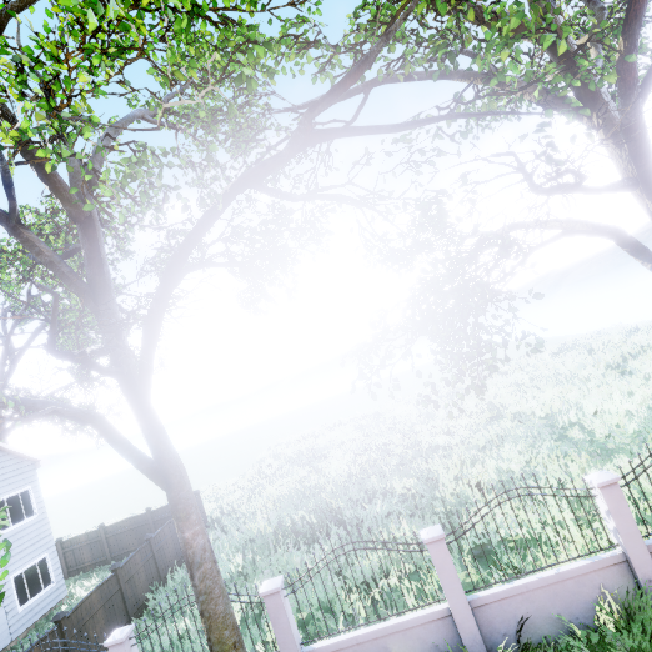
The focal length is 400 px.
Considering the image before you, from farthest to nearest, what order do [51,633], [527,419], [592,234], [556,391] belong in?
[556,391]
[527,419]
[51,633]
[592,234]

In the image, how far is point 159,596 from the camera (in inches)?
540

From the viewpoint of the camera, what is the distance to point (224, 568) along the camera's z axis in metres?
14.4

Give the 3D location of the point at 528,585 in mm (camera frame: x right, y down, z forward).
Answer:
(3705, 4768, 7638)

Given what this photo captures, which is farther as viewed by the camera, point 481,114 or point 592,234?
point 592,234

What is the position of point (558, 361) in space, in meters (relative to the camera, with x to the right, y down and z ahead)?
(18.33, 2.82, 32.74)

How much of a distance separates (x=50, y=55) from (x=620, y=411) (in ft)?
70.7

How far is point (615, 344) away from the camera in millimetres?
30238

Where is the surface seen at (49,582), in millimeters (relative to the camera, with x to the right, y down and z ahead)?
(-12047, 11143, 16904)

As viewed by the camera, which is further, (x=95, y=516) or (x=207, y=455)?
(x=207, y=455)

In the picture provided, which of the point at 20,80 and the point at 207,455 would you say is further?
the point at 207,455

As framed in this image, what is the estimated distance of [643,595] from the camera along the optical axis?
741 cm

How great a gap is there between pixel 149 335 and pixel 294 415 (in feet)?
212

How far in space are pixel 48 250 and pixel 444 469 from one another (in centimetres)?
1664

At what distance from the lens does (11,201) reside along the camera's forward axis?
21.2ft

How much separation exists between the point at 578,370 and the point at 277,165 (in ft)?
90.1

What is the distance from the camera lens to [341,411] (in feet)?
171

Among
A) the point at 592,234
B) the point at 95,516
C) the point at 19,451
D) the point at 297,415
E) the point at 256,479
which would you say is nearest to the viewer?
the point at 592,234

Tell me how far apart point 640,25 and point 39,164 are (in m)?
8.50

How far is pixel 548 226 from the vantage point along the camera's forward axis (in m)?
9.27

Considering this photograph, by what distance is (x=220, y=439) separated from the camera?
7420 centimetres

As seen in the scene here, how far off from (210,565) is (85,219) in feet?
22.1

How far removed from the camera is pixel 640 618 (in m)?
7.27
